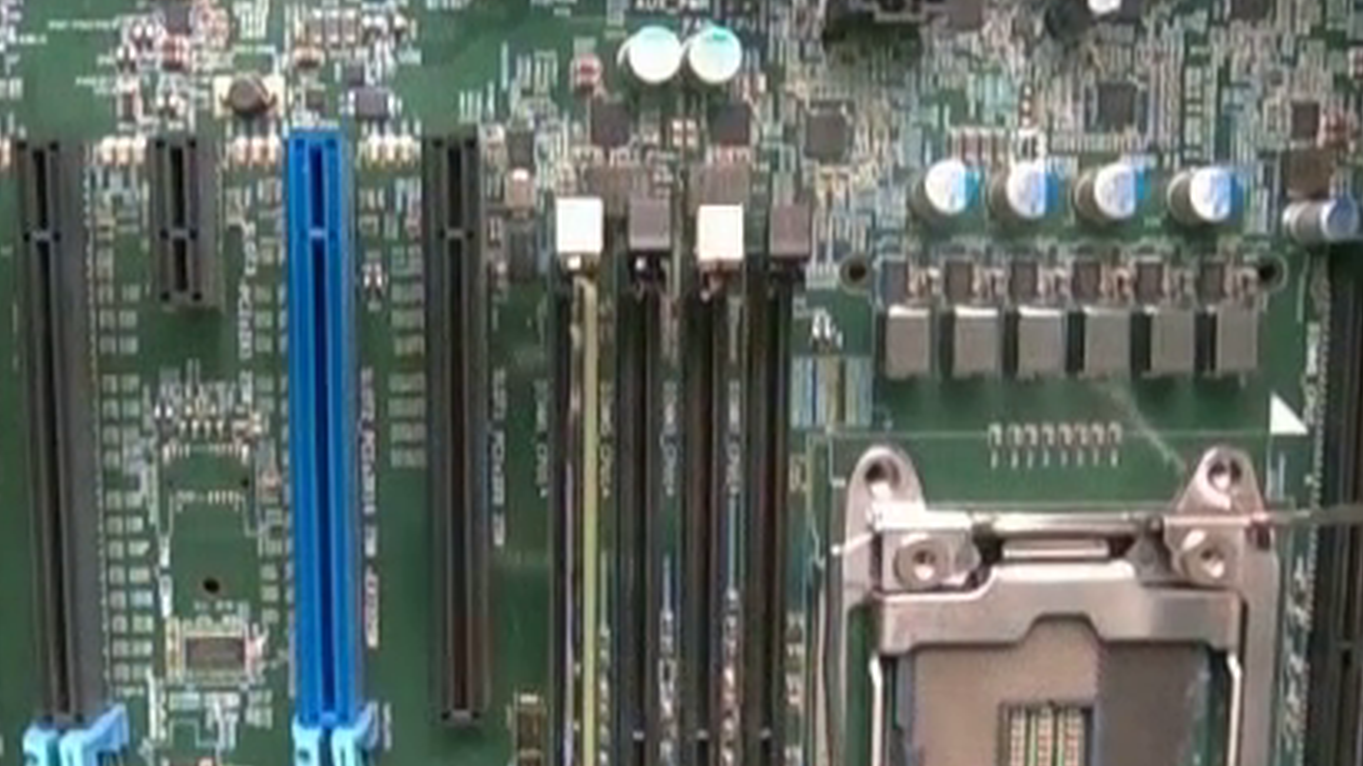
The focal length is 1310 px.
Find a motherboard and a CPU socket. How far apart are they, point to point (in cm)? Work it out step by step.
Motherboard: pixel (439, 346), depth ~ 20.1 cm
CPU socket: pixel (1072, 661), depth ~ 21.1 cm
Gap across the image ~ 11.3 cm
Depth gap = 21.1 - 20.1 = 1.0 cm
Total distance = sqrt(gap across the image**2 + depth gap**2) = sqrt(11.3**2 + 1.0**2) = 11.3 cm
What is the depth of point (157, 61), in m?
0.201
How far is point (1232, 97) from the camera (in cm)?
20.6
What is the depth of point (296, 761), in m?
0.212
